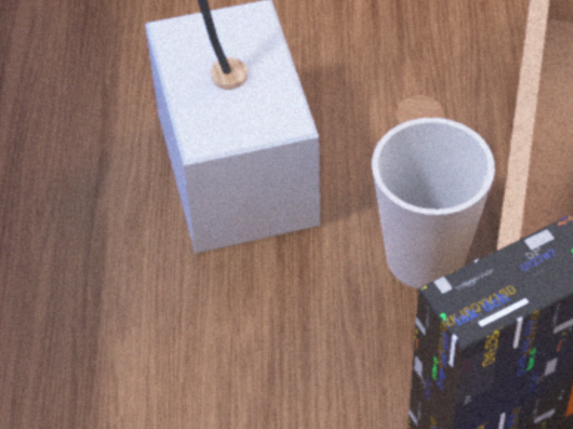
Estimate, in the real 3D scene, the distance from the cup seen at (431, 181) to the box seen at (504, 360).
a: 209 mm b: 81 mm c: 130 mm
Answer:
a
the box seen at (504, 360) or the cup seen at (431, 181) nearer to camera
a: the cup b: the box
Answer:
b
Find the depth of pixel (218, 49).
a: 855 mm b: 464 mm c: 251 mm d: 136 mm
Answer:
a
